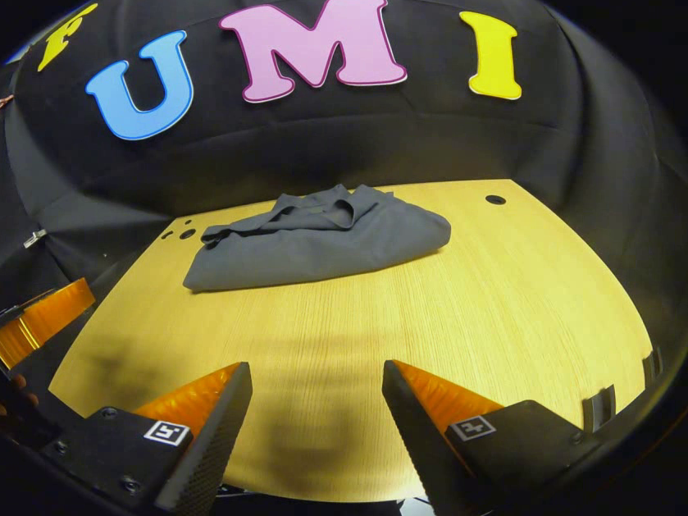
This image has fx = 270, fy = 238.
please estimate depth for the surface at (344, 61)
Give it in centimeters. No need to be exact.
40 cm.
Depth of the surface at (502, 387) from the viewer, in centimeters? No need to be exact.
23 cm.
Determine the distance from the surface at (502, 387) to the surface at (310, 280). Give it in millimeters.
337 mm.
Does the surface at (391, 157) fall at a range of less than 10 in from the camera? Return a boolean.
False
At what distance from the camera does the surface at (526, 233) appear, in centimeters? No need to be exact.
45 cm.
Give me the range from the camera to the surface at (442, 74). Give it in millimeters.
419 mm.
